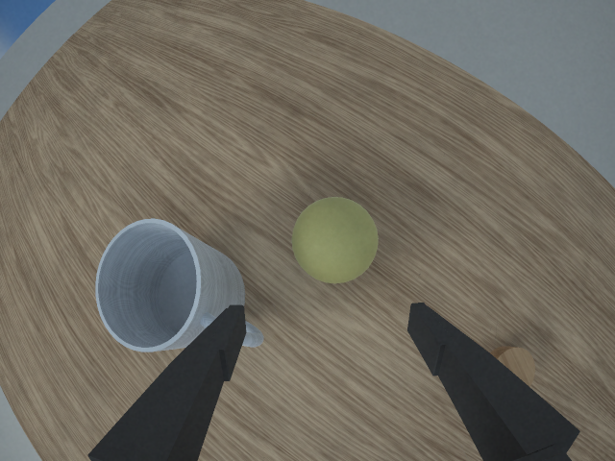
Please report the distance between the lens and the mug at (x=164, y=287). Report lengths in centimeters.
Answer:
Measured from the camera, the mug at (x=164, y=287) is 27.5 centimeters away.
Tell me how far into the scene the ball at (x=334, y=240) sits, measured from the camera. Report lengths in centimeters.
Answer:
Along the camera's viewing axis, the ball at (x=334, y=240) is 20.6 centimeters out.
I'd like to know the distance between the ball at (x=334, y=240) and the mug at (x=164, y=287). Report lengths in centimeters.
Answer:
The vector from the ball at (x=334, y=240) to the mug at (x=164, y=287) has a length of 17.7 centimeters.
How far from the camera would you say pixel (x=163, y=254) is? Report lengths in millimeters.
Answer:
Pixel (x=163, y=254) sits 261 millimeters from the camera.
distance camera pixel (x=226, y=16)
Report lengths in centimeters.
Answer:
The z-distance from the camera to pixel (x=226, y=16) is 38.9 centimeters.
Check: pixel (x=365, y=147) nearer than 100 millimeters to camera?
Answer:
no
